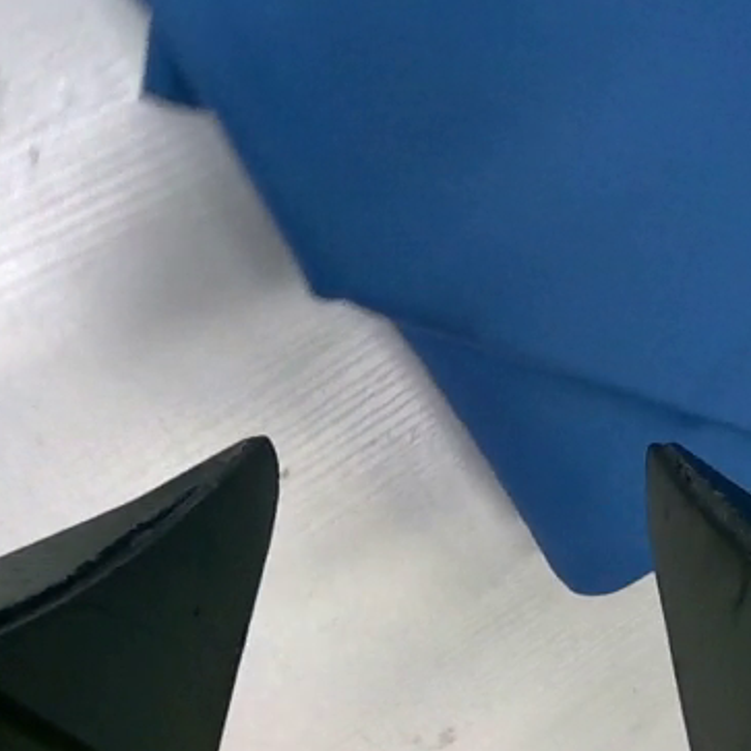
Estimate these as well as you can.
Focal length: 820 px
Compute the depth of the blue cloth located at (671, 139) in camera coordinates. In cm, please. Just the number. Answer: 21.3
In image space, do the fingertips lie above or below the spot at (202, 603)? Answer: above
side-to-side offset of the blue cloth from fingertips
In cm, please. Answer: 5.1 to the right
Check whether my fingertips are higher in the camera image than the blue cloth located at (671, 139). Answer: no
